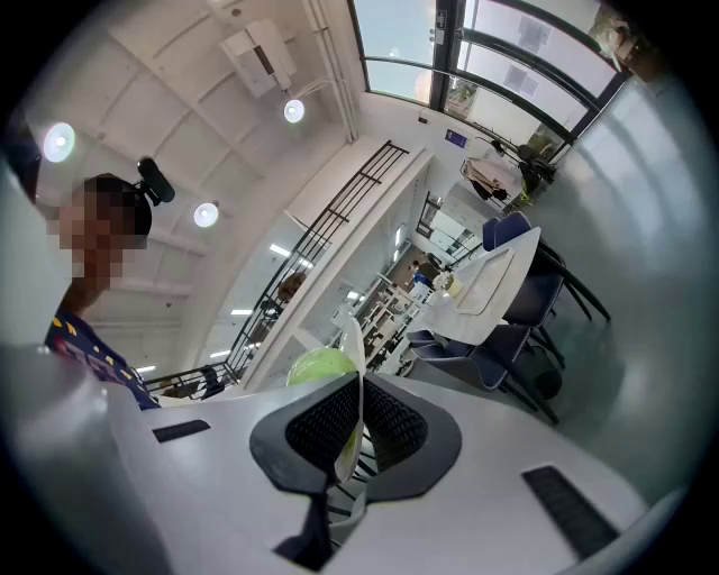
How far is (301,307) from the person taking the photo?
358.9 centimetres

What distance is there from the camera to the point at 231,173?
310.6cm

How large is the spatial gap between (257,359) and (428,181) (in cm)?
664.2

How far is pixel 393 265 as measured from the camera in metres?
6.893

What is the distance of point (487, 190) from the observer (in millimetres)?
2751

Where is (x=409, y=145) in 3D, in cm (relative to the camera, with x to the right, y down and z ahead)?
(123.9, -383.4, 353.0)

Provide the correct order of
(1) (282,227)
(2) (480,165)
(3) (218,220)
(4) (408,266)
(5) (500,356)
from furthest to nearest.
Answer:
(4) (408,266) → (1) (282,227) → (3) (218,220) → (2) (480,165) → (5) (500,356)

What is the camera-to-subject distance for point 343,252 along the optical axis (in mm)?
3533

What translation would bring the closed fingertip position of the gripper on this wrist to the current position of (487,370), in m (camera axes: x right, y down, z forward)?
(0.670, 0.359, 0.631)

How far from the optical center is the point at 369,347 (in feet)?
11.674

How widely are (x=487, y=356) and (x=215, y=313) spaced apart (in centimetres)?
602.0

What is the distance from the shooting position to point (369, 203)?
3.465 m

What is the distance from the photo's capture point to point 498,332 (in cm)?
89.1

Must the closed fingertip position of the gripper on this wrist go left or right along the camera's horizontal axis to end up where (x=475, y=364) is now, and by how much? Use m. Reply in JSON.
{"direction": "right", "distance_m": 0.511}

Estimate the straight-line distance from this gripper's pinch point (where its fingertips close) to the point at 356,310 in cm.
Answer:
345.2

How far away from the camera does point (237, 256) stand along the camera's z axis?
13.396 ft

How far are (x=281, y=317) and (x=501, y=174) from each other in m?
5.431

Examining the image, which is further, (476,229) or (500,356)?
(476,229)

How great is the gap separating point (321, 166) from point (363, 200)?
76.76 inches

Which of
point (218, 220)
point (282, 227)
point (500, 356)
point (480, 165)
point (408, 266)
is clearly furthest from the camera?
point (408, 266)

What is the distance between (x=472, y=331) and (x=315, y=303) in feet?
10.887

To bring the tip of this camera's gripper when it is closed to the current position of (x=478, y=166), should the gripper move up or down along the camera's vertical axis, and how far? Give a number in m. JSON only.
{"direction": "up", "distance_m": 2.517}

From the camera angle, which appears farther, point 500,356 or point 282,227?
point 282,227

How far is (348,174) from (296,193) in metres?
1.595

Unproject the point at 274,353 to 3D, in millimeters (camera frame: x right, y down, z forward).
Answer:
(-2039, 1422, 3610)

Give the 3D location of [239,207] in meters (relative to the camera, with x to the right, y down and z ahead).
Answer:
(-3.346, -2.345, 3.796)

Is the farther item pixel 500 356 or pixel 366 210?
pixel 366 210
